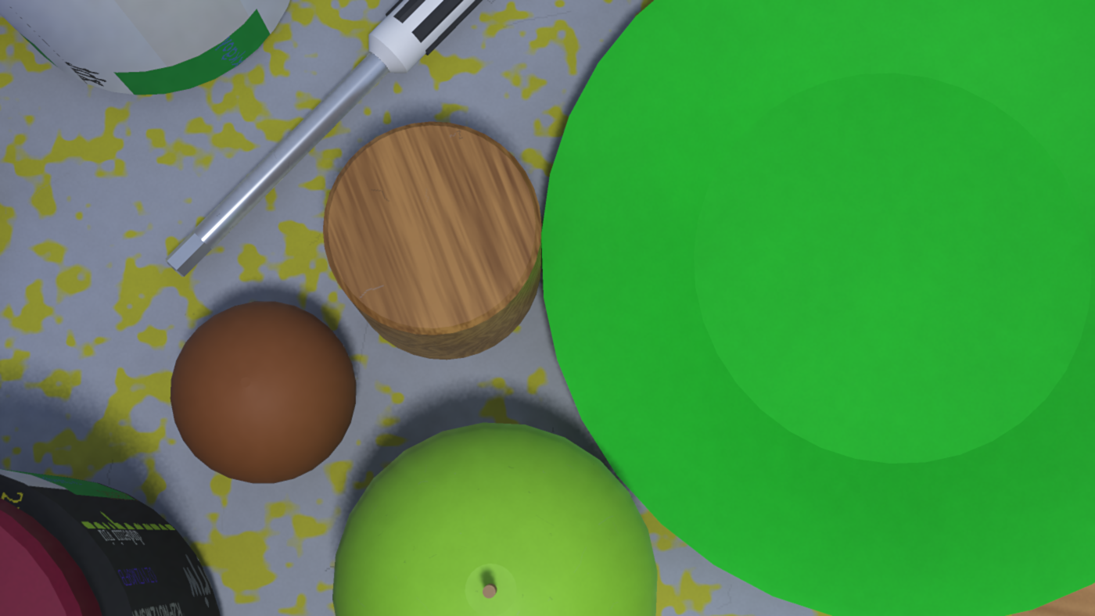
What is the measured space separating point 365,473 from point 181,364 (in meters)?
0.06

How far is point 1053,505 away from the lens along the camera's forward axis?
0.34 meters

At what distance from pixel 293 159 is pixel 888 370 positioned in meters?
0.16

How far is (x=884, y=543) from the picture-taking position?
335 millimetres

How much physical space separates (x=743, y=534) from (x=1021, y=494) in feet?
0.23

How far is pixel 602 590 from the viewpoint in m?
0.29

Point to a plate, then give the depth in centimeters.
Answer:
[842, 293], 35.3 centimeters

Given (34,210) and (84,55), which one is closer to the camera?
(84,55)

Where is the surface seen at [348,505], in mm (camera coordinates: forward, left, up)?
(348, 49, -49)

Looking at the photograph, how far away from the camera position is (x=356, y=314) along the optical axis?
0.35 meters

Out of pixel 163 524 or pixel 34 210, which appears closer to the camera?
pixel 163 524

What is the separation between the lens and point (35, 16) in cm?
30.7

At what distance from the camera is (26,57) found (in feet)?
1.20

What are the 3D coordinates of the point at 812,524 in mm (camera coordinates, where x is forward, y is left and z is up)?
(336, -63, -52)

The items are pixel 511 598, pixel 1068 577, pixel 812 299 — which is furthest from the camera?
pixel 812 299

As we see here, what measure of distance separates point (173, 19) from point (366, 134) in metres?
0.06

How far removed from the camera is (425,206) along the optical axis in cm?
31.2

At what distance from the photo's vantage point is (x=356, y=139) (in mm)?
363
